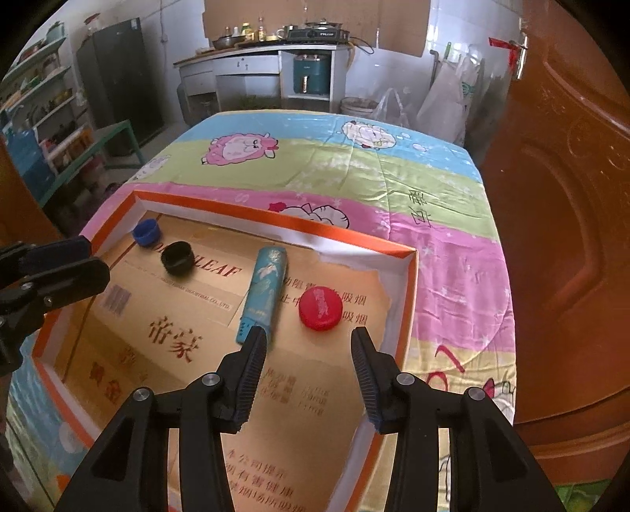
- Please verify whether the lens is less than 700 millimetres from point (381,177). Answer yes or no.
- yes
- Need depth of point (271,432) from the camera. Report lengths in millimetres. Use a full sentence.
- In this image, the depth of point (271,432) is roughly 124 millimetres.
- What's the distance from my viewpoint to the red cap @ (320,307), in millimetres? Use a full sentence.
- The distance between the lens and the red cap @ (320,307) is 159 millimetres.
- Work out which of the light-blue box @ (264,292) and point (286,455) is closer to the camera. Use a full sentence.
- When the light-blue box @ (264,292) and point (286,455) are compared by distance to the camera, the closer is point (286,455).
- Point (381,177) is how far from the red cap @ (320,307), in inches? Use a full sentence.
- The red cap @ (320,307) and point (381,177) are 7.6 inches apart.
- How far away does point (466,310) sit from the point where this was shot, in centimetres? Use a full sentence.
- Point (466,310) has a depth from the camera of 17.2 centimetres.
